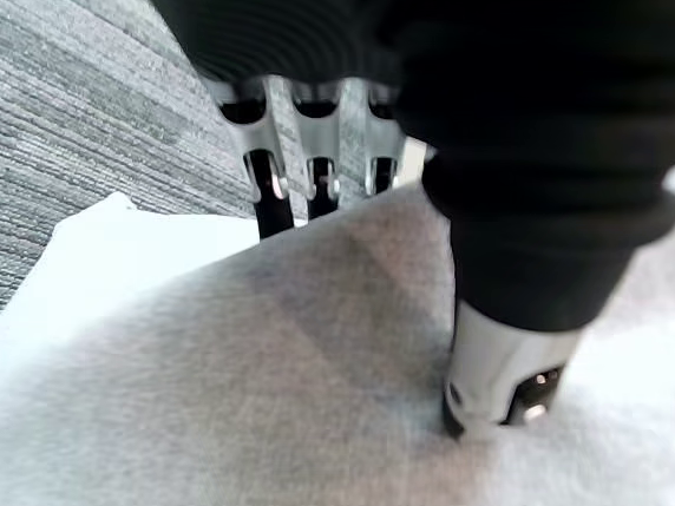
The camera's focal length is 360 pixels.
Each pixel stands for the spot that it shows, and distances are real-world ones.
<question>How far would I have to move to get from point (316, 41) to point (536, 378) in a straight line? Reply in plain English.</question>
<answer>It's about 7.7 centimeters.</answer>
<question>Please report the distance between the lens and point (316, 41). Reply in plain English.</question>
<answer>About 6.9 centimeters from the camera.</answer>
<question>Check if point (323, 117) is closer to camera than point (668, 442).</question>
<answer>no</answer>
